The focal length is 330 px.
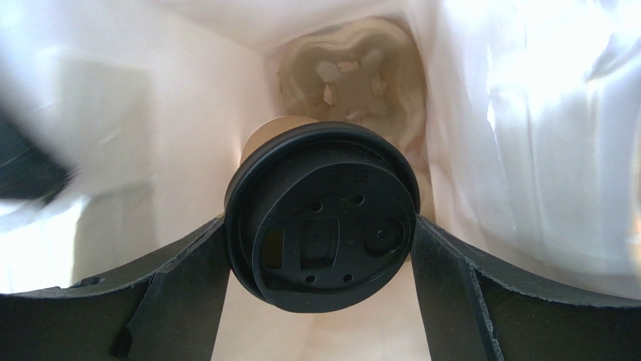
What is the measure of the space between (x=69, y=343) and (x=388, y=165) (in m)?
0.112

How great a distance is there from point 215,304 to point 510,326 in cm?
9.6

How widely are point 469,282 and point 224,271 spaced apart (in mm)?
90

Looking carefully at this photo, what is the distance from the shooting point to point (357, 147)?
0.425 ft

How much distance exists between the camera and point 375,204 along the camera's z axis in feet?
0.416

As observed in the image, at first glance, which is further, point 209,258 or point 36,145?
point 209,258

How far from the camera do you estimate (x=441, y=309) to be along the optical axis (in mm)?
109

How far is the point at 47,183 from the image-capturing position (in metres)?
0.081

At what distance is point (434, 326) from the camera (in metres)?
0.114

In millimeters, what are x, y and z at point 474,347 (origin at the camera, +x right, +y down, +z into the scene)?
(39, 43, 85)

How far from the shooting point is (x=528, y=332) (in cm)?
6.3

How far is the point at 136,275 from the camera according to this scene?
0.256 ft

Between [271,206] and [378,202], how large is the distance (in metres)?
0.042

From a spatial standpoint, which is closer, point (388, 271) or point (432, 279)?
point (432, 279)

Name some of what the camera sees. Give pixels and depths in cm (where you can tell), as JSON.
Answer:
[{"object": "takeout coffee", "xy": [323, 225], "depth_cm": 12.4}, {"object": "pulp cup carrier", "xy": [353, 67]}]

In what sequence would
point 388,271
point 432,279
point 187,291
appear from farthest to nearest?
point 388,271, point 432,279, point 187,291

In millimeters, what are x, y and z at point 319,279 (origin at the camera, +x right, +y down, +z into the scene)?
(-2, 39, 133)

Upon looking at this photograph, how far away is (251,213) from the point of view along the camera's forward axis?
0.120 metres
